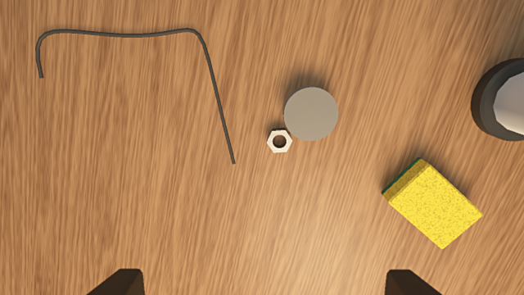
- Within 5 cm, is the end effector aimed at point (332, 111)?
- no
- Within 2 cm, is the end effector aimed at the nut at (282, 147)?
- no
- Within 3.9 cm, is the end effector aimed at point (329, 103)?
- no
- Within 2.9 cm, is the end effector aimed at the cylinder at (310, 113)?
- no
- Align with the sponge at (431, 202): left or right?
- right
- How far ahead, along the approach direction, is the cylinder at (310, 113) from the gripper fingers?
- approximately 27 cm
